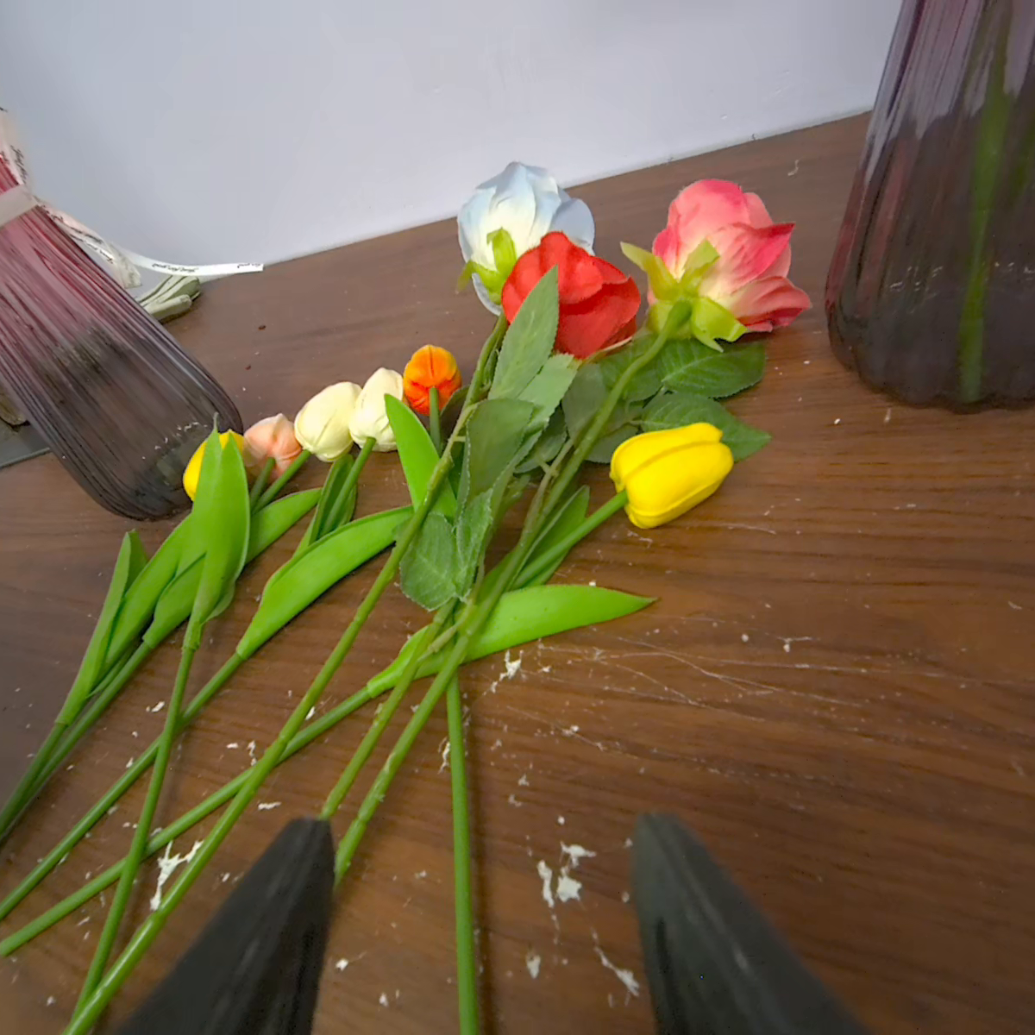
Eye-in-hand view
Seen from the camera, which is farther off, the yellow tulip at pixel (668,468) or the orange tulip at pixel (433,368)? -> the orange tulip
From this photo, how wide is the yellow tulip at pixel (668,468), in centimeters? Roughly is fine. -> approx. 4 centimeters
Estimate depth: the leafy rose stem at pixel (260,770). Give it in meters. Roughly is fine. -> approx. 0.22 meters
